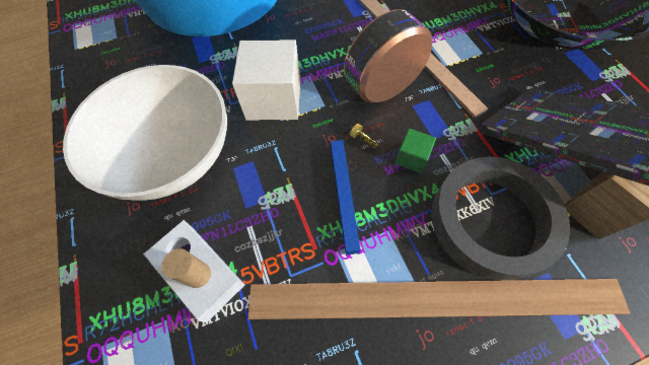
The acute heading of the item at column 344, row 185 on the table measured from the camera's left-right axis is 84°.
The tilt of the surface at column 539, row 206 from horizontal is 90°.
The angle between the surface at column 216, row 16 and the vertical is 11°.
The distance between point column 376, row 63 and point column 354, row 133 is 0.07 m.
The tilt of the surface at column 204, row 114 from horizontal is 45°.
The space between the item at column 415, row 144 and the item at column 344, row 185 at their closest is 0.05 m.
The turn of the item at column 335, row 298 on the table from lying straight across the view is 1°.
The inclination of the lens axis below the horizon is 64°.
